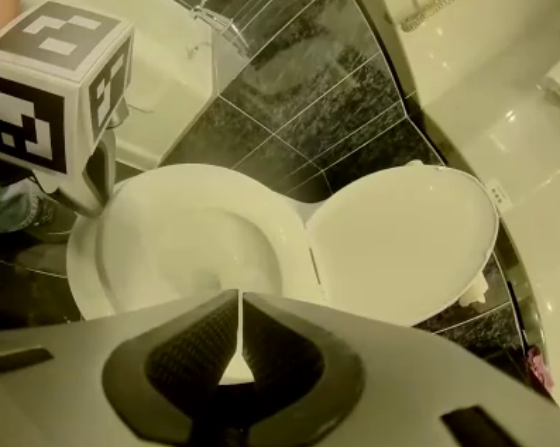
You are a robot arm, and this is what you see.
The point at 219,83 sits 19 in from the camera.
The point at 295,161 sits 32 in from the camera.
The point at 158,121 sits 21 in from the camera.
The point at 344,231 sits 21 in from the camera.
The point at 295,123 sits 25 in from the camera.
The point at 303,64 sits 18 in from the camera.
